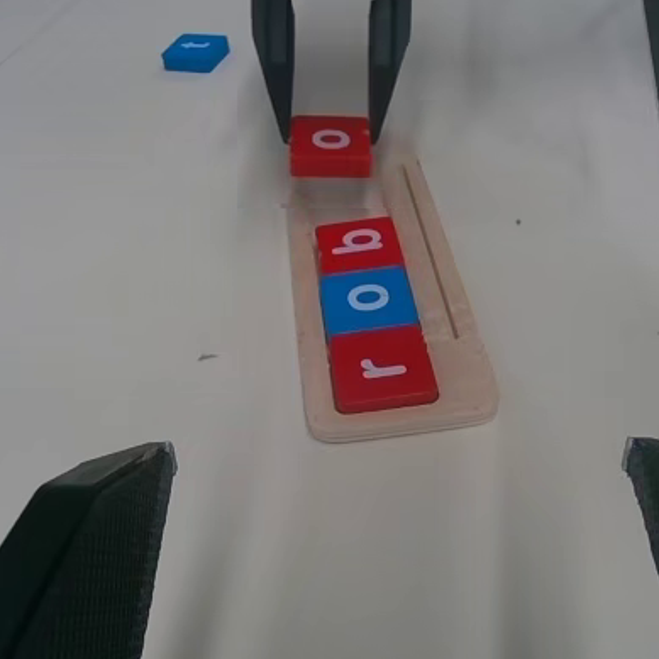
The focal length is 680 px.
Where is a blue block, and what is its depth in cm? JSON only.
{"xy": [363, 300], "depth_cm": 23.0}
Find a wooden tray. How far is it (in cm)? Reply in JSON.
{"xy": [468, 402], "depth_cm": 20.7}
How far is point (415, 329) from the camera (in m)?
0.219
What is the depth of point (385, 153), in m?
0.300
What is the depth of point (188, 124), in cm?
33.5
